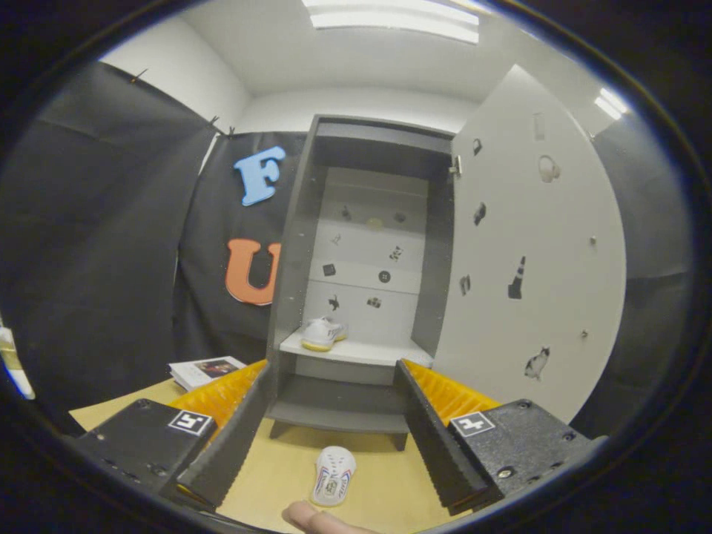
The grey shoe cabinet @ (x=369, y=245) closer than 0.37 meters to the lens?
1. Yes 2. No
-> 2. No
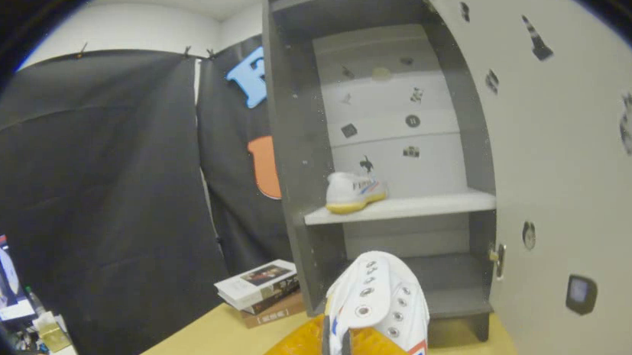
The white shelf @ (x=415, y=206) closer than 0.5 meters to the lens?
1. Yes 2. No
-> 1. Yes
